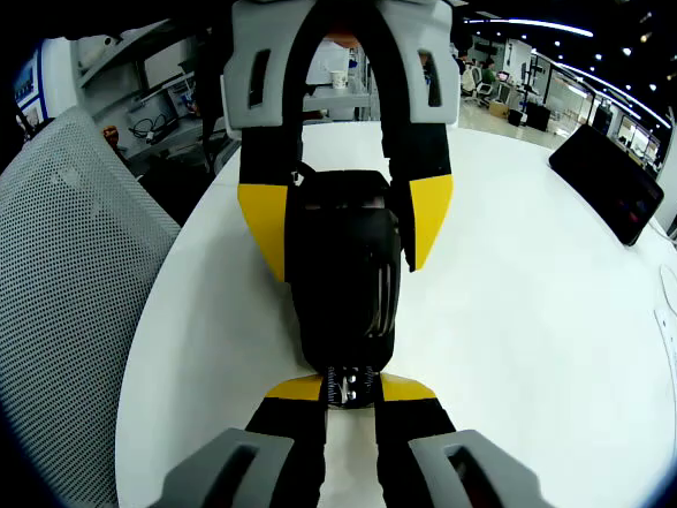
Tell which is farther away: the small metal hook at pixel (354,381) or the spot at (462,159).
spot at (462,159)
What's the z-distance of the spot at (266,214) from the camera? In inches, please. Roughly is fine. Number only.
4
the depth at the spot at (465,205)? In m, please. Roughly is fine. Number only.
0.22
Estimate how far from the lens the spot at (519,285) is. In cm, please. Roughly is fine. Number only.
15
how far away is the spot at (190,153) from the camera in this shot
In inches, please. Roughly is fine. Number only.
47
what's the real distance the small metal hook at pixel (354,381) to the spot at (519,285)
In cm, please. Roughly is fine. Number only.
15
